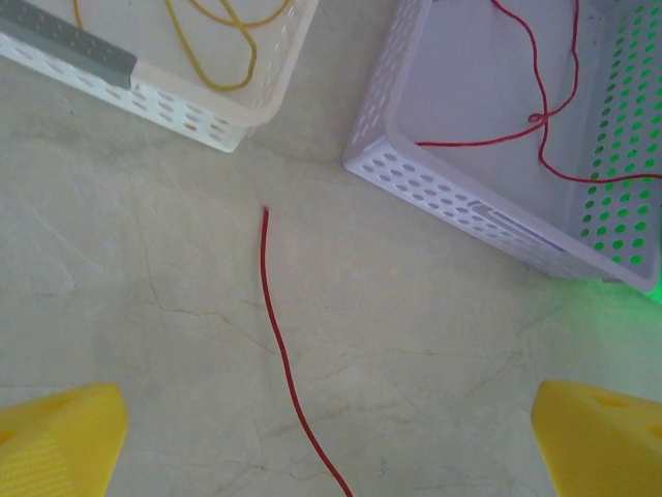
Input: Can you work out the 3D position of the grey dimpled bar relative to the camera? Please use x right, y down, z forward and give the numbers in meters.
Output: (-0.120, -0.091, 0.161)
